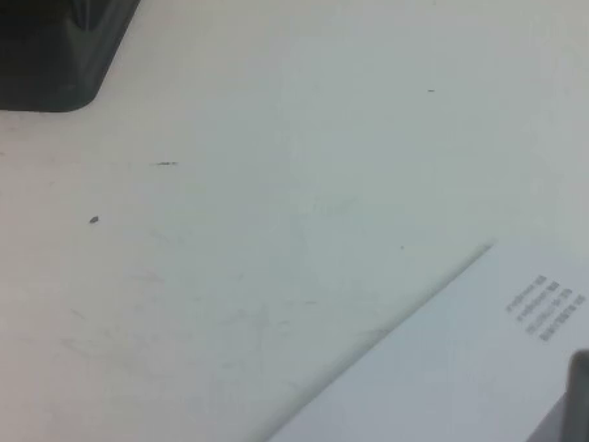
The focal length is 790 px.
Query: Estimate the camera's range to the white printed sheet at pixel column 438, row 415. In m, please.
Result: approximately 0.250 meters
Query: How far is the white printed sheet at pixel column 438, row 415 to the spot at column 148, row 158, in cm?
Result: approximately 18.8 centimeters
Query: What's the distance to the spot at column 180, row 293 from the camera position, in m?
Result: approximately 0.300 meters
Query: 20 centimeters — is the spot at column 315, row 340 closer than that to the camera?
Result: nope
